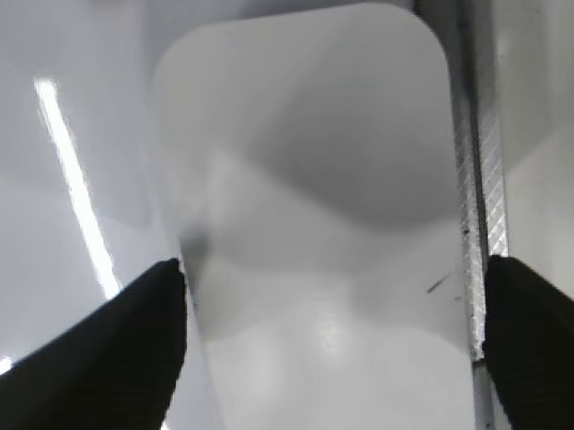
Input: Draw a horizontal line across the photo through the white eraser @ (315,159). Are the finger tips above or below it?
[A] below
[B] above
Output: A
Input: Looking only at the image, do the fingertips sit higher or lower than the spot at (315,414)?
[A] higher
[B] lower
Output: A
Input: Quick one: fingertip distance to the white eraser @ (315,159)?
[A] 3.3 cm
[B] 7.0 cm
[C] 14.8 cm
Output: A
